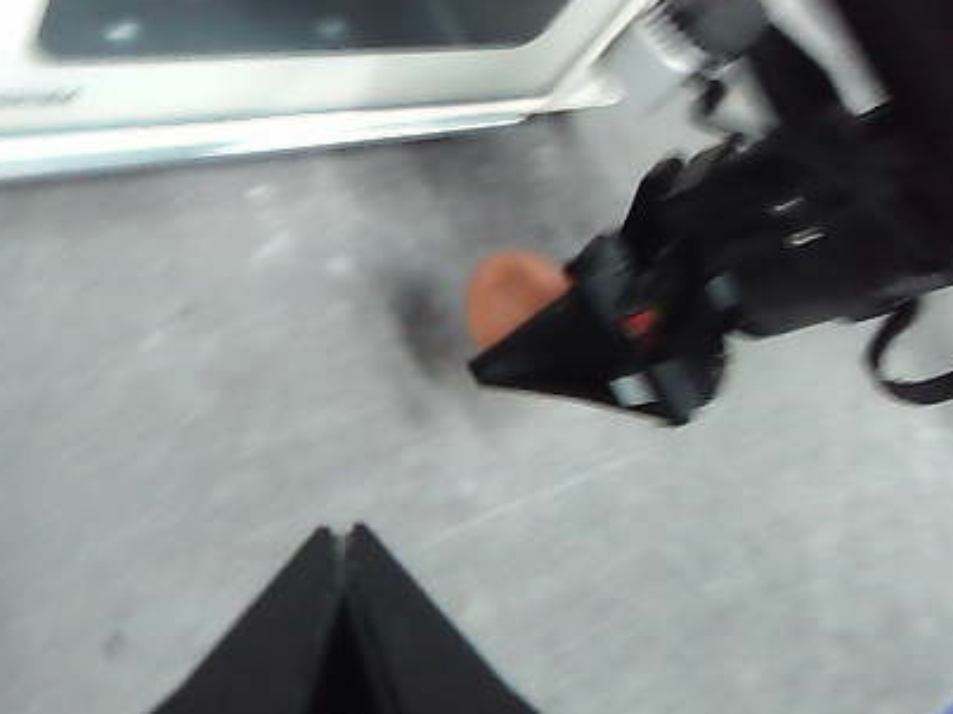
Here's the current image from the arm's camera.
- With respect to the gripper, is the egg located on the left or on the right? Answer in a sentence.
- To line up with the egg, the gripper must shift right.
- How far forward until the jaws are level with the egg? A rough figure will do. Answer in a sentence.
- Only counting the approach direction, the egg is forward of the fingertip plane by 11 inches.
